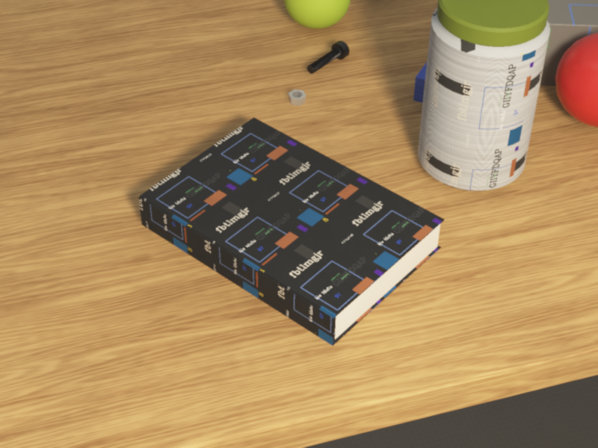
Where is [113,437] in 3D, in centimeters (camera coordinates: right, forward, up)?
(-11.2, 68.9, -13.0)

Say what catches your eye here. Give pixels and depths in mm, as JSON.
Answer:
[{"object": "jar", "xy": [481, 90], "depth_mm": 790}, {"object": "bolt", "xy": [335, 53], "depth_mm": 976}]

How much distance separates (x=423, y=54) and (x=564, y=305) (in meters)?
0.31

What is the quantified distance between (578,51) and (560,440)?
0.87m

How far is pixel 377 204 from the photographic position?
2.646 ft

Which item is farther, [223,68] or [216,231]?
[223,68]

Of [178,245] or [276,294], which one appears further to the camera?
[178,245]

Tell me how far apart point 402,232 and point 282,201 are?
8.9cm

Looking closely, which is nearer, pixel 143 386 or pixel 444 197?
pixel 143 386

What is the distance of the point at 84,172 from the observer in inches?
34.35

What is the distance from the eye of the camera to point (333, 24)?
1.01 m

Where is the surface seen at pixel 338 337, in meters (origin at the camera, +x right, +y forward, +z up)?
(0.026, 0.748, -0.075)

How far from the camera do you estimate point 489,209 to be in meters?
0.84

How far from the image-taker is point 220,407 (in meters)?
0.71

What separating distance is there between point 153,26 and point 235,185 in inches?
10.51

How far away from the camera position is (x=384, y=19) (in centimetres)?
103.5

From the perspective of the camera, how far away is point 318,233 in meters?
0.78

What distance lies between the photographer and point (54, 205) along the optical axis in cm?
84.4
